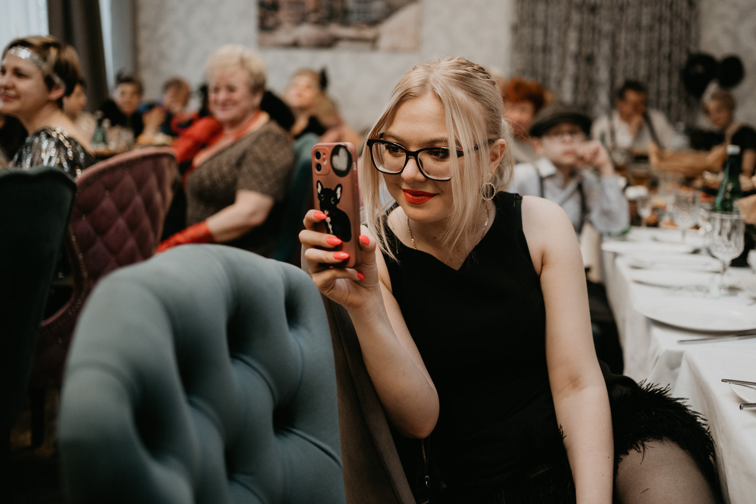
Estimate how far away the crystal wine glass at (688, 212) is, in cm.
255.8
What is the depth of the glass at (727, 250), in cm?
186.6
